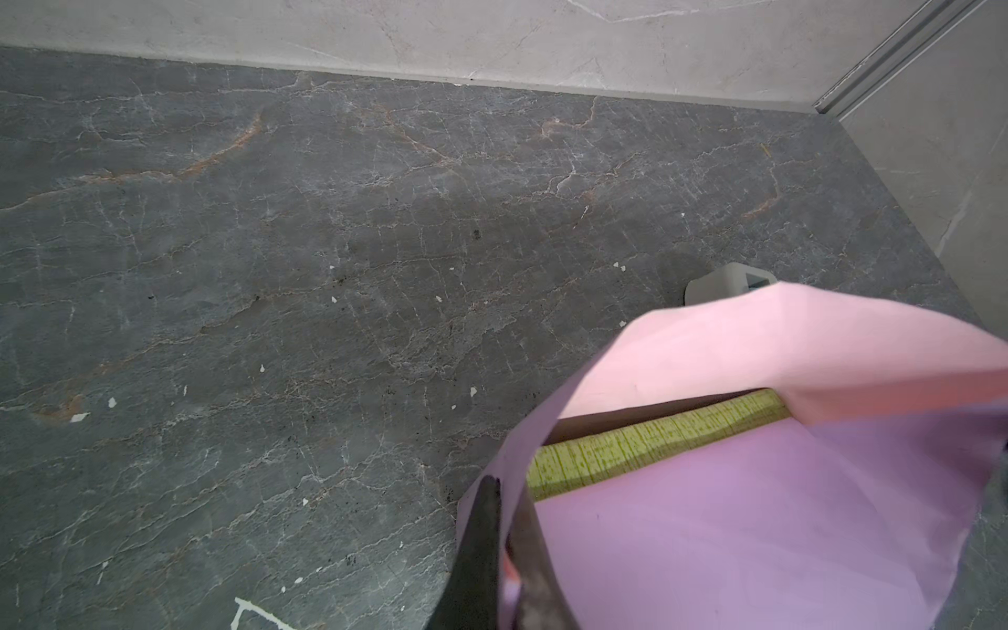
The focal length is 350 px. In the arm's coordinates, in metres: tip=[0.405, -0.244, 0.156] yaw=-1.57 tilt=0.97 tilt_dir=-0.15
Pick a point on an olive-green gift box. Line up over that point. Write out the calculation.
Olive-green gift box: pixel (654, 442)
Where the gripper would land: (449, 502)
Offset right in the image ≈ 0.058 m
Offset up in the image ≈ 0.016 m
Image right, in the arm's axes = (cos(yaw), sin(yaw)) = (cos(-1.57), sin(-1.57)) = (0.001, -1.000)
Image up, in the arm's axes = (-sin(yaw), cos(yaw)) = (1.000, 0.001)
Move = offset right × image right + offset up × image up = 0.058 × (0.001, -1.000) + 0.016 × (1.000, 0.001) = (0.016, -0.058) m
Target = tip + move = (0.405, -0.244) + (0.016, -0.058) = (0.421, -0.302) m
Length of the move = √(0.016² + (-0.058)²) = 0.060 m
Already lined up (within 0.02 m)? 0.060 ≥ 0.02, so no
